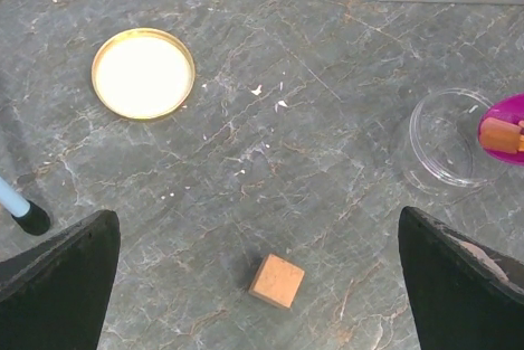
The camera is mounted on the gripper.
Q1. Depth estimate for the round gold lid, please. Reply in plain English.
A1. Judging by eye, the round gold lid is 0.418 m from the camera.

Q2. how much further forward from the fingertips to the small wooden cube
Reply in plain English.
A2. The fingertips would draw level with the small wooden cube after a forward move of 0.070 m.

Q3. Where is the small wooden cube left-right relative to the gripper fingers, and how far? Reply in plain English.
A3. The left-right offset of the small wooden cube with respect to the end effector is 0.010 m right.

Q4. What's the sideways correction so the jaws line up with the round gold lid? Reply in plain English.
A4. The left/right displacement of the round gold lid relative to the tool tip is 0.101 m left.

